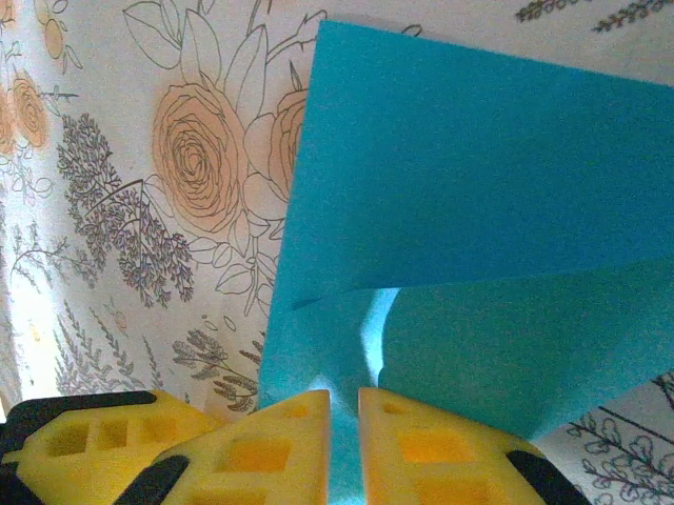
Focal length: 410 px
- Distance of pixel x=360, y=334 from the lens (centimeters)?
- 8.6 centimeters.
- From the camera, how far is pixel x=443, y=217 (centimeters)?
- Maybe 6.9 centimeters.
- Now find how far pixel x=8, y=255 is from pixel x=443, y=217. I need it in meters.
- It comes to 0.263 meters.
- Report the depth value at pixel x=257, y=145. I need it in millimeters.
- Maybe 94 millimeters.
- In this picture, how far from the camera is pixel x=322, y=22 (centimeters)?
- I'd say 7.3 centimeters.
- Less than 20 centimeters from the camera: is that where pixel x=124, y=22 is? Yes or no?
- yes
